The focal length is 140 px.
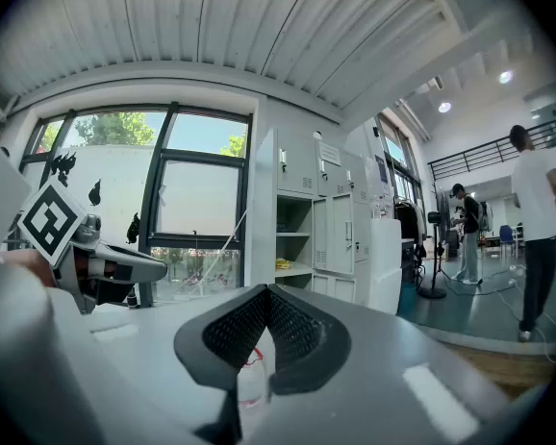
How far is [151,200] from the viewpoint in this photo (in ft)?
3.391

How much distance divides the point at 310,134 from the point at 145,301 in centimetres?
241.3

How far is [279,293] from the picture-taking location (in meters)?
0.094

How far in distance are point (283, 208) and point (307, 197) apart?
1.320ft

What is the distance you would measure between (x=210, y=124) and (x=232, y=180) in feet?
2.445

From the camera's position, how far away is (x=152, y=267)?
150 millimetres

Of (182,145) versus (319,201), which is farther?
(182,145)

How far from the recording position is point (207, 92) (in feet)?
3.522

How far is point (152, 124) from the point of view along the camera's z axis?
1.055 metres

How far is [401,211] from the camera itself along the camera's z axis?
2.127m

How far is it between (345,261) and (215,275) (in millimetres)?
1201

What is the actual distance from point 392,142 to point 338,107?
9.736ft

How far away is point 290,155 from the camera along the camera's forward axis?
2.757ft

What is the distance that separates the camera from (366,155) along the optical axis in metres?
1.979

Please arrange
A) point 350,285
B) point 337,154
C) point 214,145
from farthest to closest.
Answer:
point 214,145 > point 337,154 > point 350,285

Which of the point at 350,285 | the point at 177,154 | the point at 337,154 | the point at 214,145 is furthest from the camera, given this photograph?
the point at 214,145

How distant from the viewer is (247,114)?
4.886 feet

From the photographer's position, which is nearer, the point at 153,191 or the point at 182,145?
the point at 153,191

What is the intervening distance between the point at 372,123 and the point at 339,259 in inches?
121.33

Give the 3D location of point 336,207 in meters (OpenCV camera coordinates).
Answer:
(0.320, -0.083, 0.769)

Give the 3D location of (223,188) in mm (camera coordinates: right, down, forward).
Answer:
(-541, -334, 1365)

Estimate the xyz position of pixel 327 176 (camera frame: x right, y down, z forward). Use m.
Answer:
(0.330, -0.303, 0.910)
